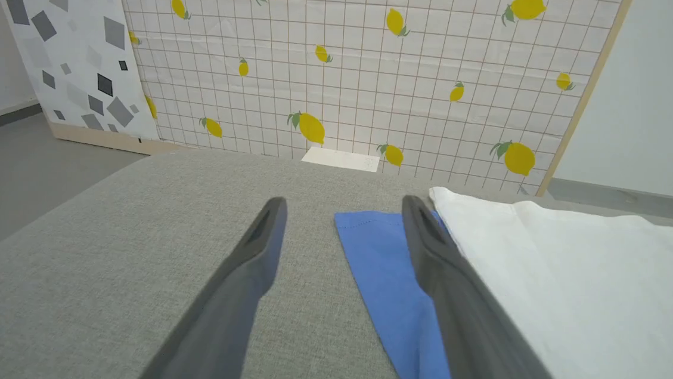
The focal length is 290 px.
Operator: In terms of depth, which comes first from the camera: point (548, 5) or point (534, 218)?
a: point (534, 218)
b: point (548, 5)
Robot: a
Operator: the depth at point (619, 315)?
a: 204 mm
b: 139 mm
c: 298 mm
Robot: a
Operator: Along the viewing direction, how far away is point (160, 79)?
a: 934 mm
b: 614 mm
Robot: a
